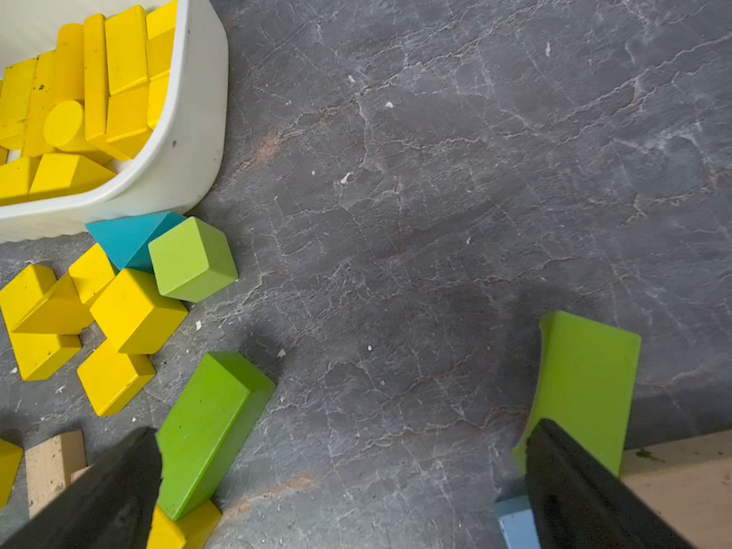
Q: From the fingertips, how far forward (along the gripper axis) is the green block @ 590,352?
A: 48 mm.
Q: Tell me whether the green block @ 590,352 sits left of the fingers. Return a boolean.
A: False
